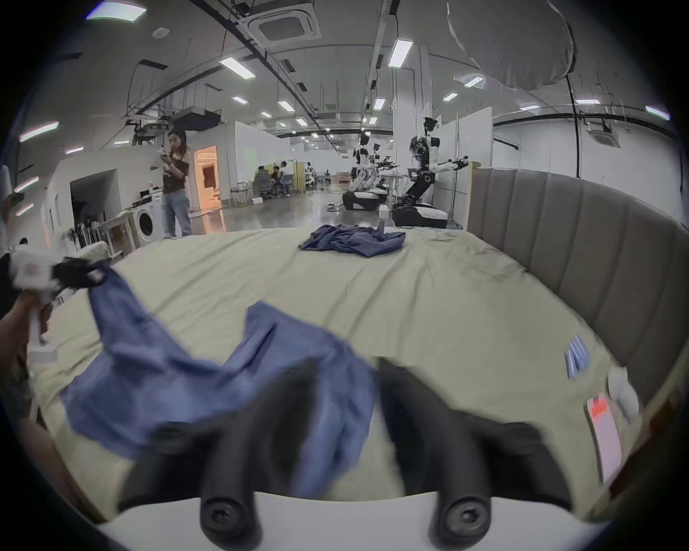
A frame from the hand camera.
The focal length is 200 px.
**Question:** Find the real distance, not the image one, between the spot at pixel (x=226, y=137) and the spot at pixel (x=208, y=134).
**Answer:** ~0.85m

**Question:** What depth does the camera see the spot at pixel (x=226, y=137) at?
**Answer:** ~5.23m

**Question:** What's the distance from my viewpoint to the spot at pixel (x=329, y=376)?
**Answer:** ~0.24m

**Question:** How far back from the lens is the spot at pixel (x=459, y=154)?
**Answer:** ~2.50m

